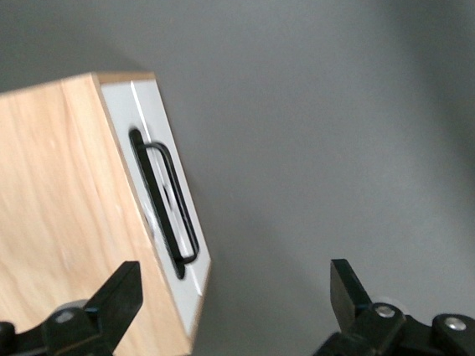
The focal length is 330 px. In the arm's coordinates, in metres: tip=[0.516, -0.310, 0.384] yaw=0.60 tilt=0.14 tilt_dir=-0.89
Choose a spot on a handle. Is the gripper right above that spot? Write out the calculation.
Handle: at (140, 147)
Going straight down, the gripper lands at: (248, 142)
Error right in the image: about -0.124 m
Error up in the image: about 0.026 m
Image right, in the arm's axes = (cos(yaw), sin(yaw)) = (cos(0.60), sin(0.60)) = (0.825, 0.565)
Image up, in the arm's axes = (-sin(yaw), cos(yaw)) = (-0.565, 0.825)
Move = error right * image right + error up * image up = -0.124 * (0.825, 0.565) + 0.026 * (-0.565, 0.825) = (-0.117, -0.049) m
Goal = tip + move = (0.516, -0.310) + (-0.117, -0.049) = (0.399, -0.359) m
Distance to move = sqrt((-0.117)^2 + (-0.049)^2) = 0.127 m
Lined up (within 0.02 m)? 0.127 >= 0.02, so no
